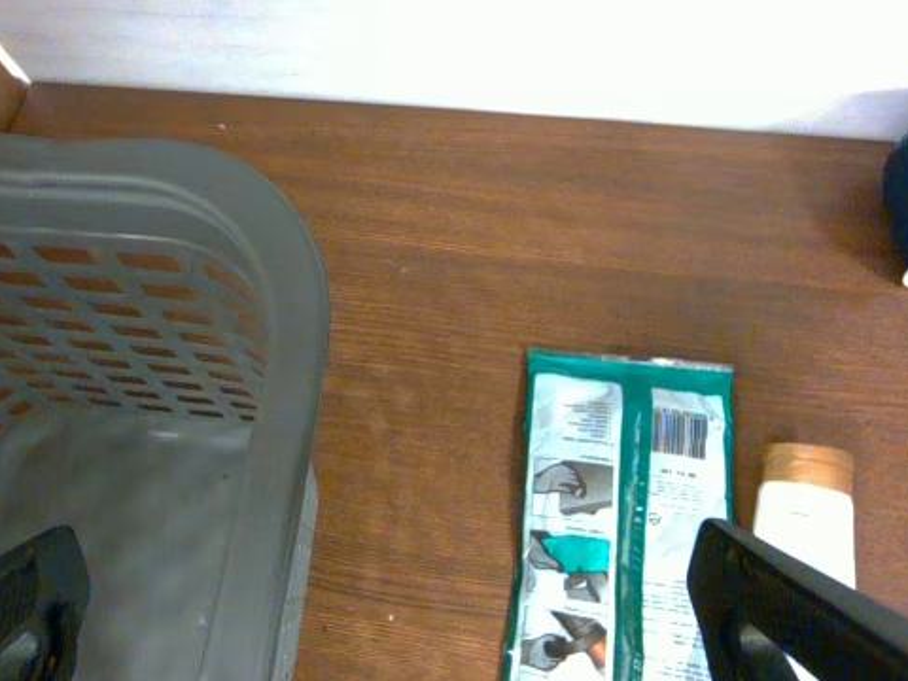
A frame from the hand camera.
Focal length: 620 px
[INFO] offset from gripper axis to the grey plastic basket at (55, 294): Left: 14.6 cm, down: 2.6 cm.
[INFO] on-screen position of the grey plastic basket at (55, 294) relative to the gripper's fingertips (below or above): Above.
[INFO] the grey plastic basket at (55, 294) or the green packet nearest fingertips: The grey plastic basket.
